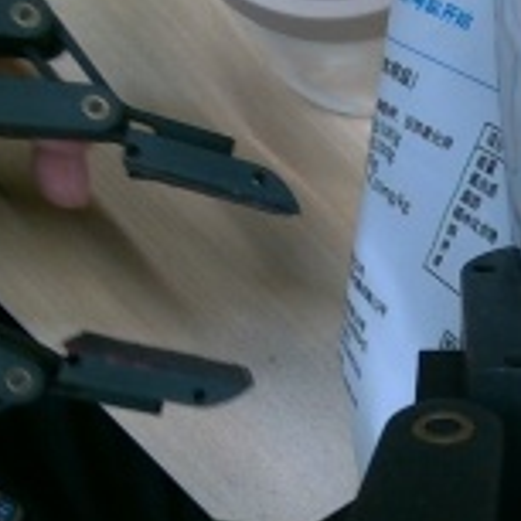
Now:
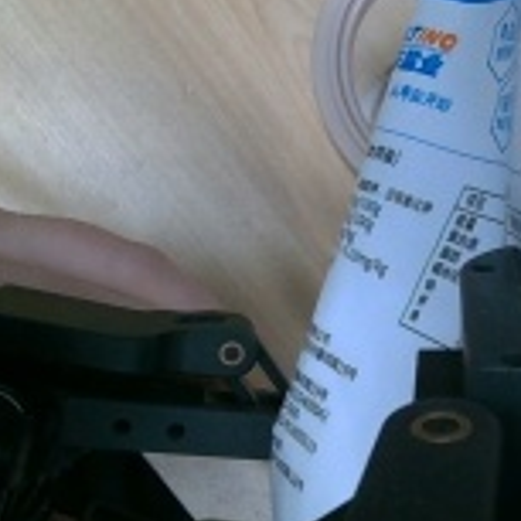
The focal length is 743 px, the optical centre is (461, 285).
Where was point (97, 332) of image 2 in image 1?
moved
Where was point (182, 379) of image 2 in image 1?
moved
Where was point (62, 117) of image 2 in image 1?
out of view
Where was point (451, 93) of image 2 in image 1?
moved
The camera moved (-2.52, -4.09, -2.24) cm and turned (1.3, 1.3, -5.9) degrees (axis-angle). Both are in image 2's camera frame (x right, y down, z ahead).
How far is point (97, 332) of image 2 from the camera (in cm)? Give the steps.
Match in image 1: it moved, so can't triangulate
Depth by eye ≈ 13.8 cm
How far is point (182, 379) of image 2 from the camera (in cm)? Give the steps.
Match in image 1: it moved, so can't triangulate
Depth by eye ≈ 15.3 cm
